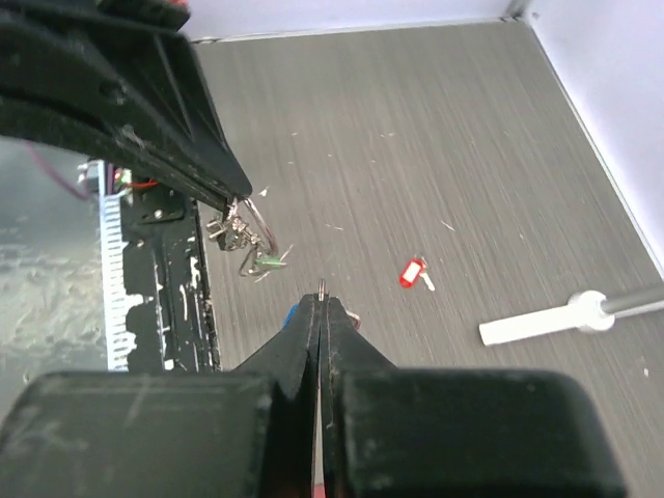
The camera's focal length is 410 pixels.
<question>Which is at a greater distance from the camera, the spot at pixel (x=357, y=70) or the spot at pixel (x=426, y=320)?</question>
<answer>spot at pixel (x=357, y=70)</answer>
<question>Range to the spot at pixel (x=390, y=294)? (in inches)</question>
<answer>23.3</answer>
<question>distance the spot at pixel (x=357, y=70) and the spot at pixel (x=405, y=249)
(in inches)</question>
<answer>14.1</answer>
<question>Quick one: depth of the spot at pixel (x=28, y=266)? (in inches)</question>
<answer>21.5</answer>
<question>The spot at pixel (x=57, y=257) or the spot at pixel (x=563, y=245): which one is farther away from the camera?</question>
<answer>spot at pixel (x=563, y=245)</answer>
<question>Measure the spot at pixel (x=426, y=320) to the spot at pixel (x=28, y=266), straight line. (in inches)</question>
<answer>21.9</answer>
